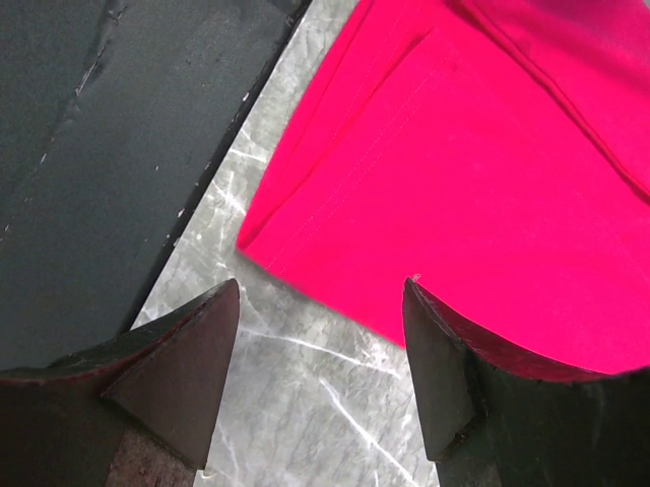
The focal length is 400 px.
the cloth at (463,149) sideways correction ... 7.6 cm right
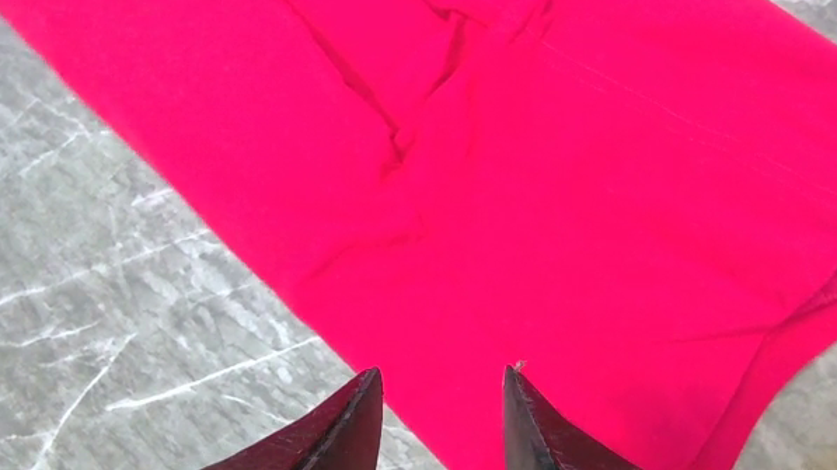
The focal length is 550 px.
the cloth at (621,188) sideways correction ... 7.7 cm right
